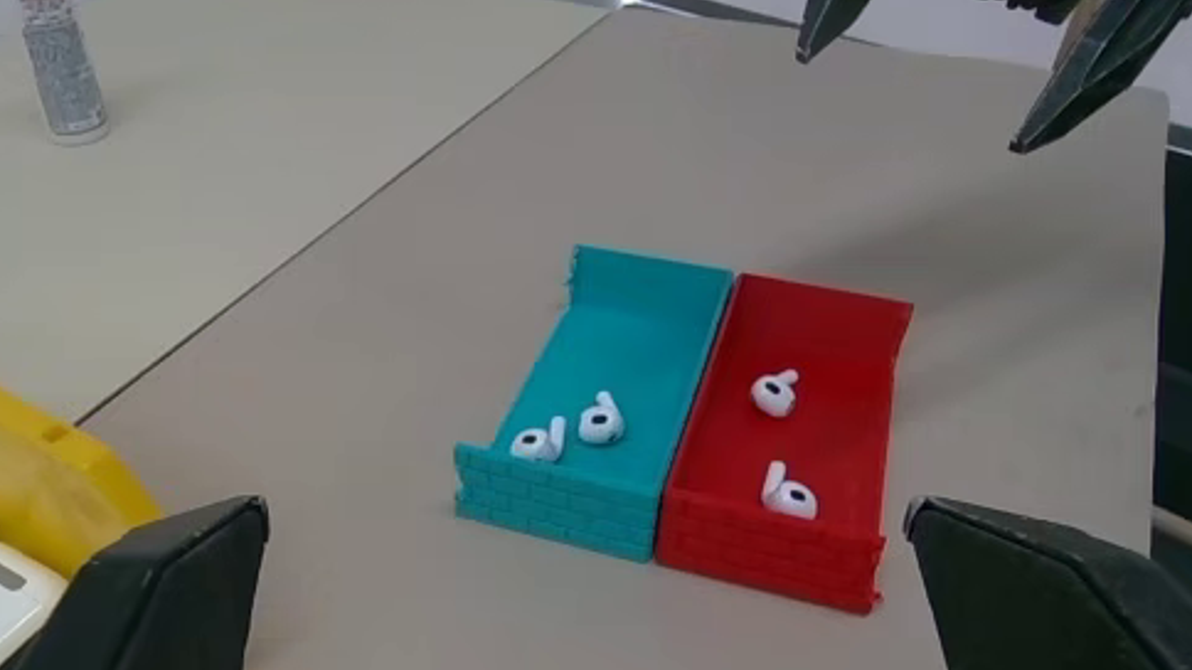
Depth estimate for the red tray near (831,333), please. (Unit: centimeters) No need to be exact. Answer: Its depth is about 39 cm.
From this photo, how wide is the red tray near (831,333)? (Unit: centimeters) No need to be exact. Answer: Close to 7 cm.
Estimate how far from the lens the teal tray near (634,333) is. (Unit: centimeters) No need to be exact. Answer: I'd say 41 cm.
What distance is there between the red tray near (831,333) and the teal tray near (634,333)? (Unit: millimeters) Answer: 79 mm
